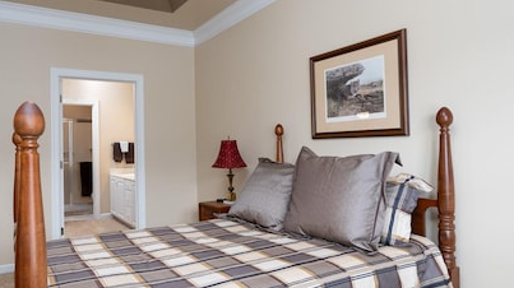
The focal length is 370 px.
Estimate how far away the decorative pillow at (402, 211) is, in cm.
192.0
